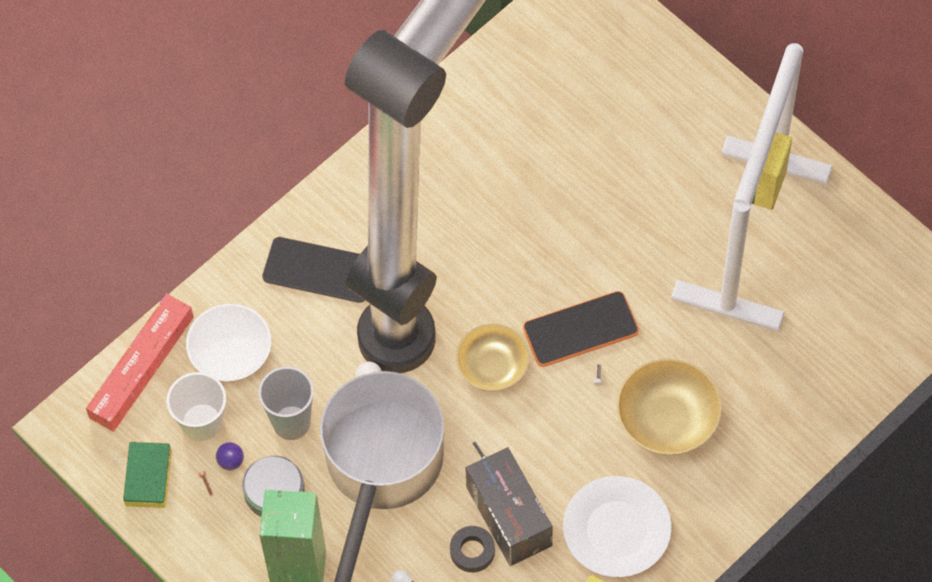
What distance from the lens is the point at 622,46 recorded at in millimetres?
4429

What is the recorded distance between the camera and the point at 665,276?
4.261m

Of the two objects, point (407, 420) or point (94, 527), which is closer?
point (407, 420)

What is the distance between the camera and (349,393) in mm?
4120

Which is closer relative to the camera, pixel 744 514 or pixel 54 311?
pixel 744 514

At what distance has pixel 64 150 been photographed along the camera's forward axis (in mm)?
5358

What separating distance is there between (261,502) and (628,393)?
53.6 centimetres

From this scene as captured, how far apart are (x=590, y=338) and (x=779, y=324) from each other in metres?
0.269

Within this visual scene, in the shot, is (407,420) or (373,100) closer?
(373,100)

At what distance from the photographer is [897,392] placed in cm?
417.5

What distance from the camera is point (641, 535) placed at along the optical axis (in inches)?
160.78

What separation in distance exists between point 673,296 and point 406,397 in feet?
1.357

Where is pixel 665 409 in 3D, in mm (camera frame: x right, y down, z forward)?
(280, 167, 4165)

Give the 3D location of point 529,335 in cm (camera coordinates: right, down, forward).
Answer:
(9.1, 6.4, 421.5)

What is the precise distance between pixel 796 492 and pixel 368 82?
3.087 feet

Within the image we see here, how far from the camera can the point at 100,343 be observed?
5.188 metres

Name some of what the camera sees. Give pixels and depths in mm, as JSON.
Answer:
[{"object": "can", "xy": [270, 479], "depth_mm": 4096}]

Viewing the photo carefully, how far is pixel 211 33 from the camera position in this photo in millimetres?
5460
